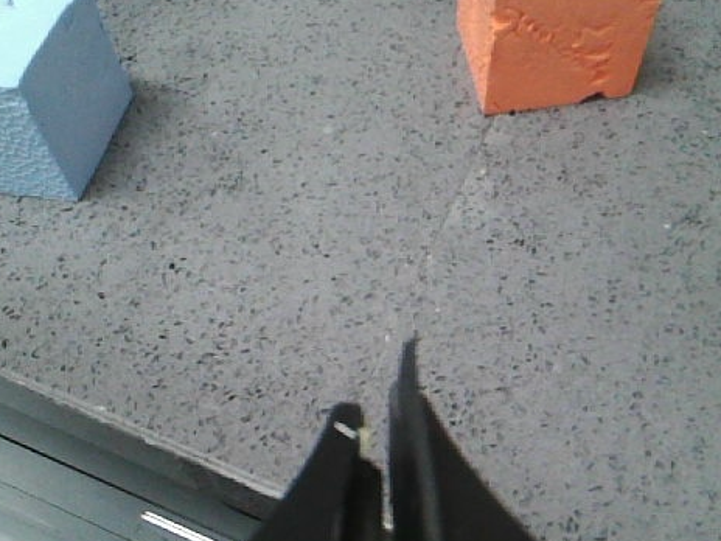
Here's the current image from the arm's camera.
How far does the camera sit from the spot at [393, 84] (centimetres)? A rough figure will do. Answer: About 33 centimetres from the camera.
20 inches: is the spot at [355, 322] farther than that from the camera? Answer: No.
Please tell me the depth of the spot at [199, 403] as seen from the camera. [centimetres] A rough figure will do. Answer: 25 centimetres from the camera.
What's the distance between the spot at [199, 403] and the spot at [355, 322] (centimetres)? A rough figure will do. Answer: About 6 centimetres.
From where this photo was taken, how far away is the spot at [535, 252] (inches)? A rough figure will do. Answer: It's roughly 11 inches from the lens.
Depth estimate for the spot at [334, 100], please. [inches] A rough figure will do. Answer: Somewhere near 13 inches.
